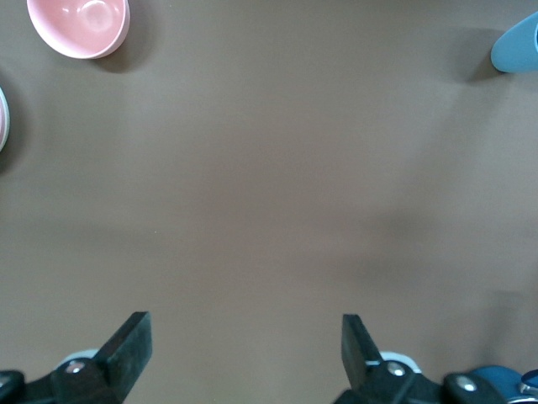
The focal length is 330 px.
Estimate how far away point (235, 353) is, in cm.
60.9
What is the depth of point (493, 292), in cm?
56.7
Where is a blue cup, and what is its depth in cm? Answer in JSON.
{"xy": [516, 46], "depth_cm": 43.3}
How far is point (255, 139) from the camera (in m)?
0.523
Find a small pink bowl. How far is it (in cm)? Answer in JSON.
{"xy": [76, 26], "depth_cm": 48.4}
